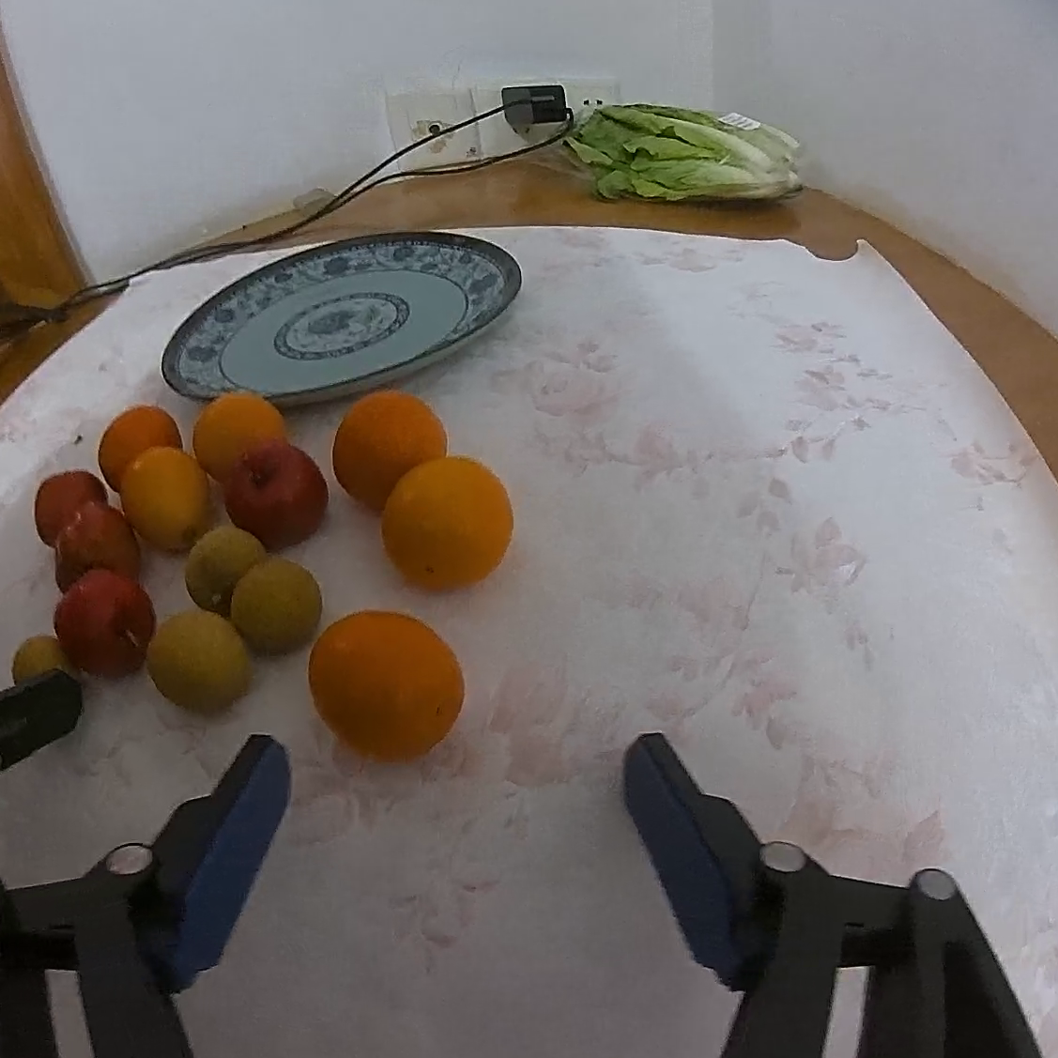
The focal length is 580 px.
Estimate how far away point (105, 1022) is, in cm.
4.1
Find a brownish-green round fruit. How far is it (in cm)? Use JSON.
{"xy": [194, 657], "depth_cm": 13.3}
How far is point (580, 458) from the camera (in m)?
0.186
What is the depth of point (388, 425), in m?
0.160
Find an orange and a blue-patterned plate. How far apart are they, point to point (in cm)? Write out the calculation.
Orange: pixel (388, 682), depth ≈ 11.5 cm
Blue-patterned plate: pixel (341, 318), depth ≈ 26.0 cm
Difference across the image ≈ 16.0 cm
Depth difference = 26.0 - 11.5 = 14.5 cm
Distance = √(difference across the image² + depth difference²) = √(16.0² + 14.5²) = 21.6 cm
